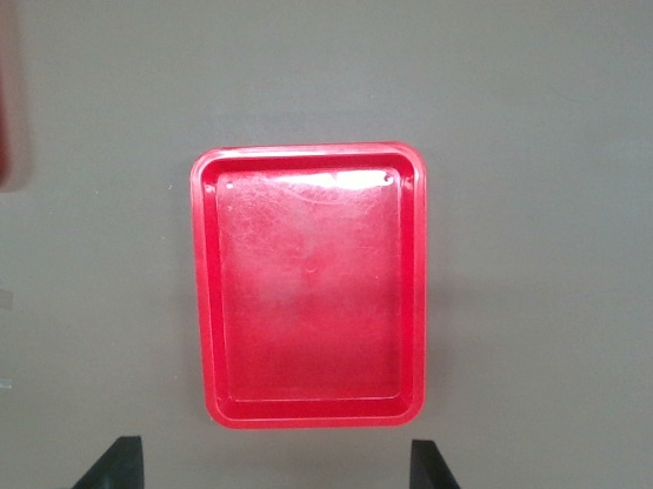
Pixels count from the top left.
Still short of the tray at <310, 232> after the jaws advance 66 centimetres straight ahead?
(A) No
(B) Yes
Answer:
(A) No
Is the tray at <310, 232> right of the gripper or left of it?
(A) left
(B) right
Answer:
(B) right
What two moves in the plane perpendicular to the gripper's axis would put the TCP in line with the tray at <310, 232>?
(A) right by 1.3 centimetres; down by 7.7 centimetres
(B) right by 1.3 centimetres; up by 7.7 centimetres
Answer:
(B) right by 1.3 centimetres; up by 7.7 centimetres
